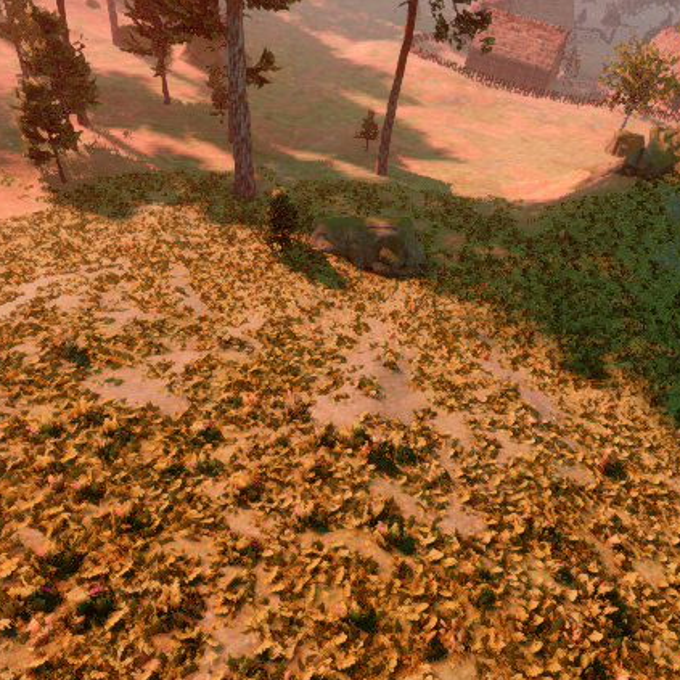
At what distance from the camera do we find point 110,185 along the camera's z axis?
33.2m

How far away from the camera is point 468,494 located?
12121 millimetres

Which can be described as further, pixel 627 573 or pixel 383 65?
pixel 383 65

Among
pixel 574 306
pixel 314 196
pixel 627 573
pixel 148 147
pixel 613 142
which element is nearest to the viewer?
pixel 627 573

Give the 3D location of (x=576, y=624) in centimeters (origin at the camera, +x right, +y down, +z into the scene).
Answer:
(439, 523, 943)

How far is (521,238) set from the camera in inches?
1139

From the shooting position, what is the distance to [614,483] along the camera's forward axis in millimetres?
14178

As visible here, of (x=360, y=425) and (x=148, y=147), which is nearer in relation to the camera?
(x=360, y=425)

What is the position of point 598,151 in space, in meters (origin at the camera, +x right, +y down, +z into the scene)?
(26.77, -19.45, 49.53)

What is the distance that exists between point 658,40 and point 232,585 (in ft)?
310

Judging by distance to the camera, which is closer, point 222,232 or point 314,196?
point 222,232

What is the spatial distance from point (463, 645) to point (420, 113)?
5632 cm

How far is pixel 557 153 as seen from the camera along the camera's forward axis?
156 feet

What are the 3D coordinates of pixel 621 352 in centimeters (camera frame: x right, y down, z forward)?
(1189, 53, 2063)

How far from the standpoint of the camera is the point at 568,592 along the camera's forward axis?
1012cm

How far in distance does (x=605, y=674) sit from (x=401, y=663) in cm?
375

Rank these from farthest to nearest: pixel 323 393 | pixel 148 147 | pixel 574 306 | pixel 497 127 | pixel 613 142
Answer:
pixel 497 127 > pixel 613 142 > pixel 148 147 > pixel 574 306 > pixel 323 393

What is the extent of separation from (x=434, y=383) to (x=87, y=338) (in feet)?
36.3

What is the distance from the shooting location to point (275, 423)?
1380 centimetres

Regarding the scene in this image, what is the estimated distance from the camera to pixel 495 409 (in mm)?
16138

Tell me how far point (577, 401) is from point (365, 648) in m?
12.9

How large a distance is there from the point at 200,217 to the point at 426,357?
57.0ft

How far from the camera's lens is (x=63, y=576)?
30.8 ft
